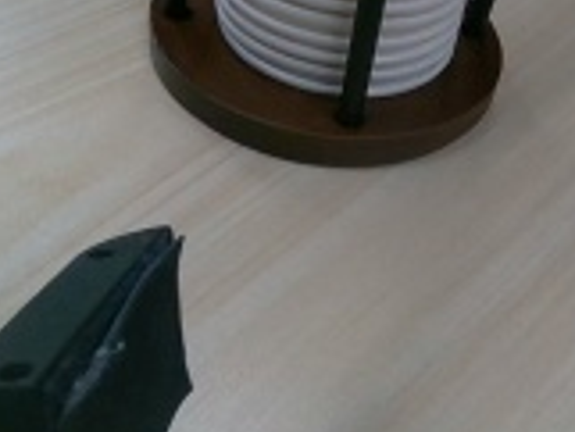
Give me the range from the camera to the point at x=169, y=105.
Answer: 22.1 centimeters.
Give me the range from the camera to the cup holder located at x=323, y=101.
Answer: 21.1 centimeters.
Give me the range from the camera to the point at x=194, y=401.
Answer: 15.9 centimeters.
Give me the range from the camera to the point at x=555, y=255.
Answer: 19.9 centimeters.
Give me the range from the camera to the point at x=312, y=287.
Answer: 18.3 centimeters.
